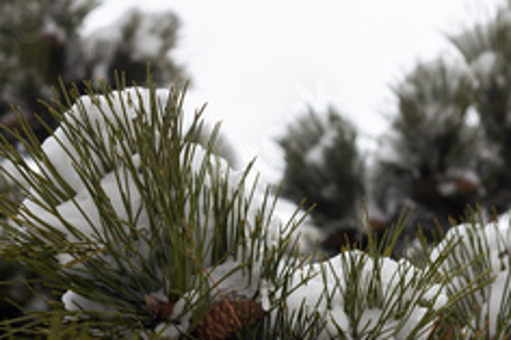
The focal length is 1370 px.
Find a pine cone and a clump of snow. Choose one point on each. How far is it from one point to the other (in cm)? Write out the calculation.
Pine cone: at (228, 319), depth ≈ 109.0 cm
Clump of snow: at (143, 202), depth ≈ 108.5 cm
Offset across the image ≈ 11.4 cm
Depth offset = 109.0 − 108.5 = 0.5 cm
Distance = √(offset across the image² + depth offset²) = √(11.4² + 0.5²) = 11.4 cm
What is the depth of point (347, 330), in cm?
112.6
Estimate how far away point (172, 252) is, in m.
1.08
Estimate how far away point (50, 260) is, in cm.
111.5
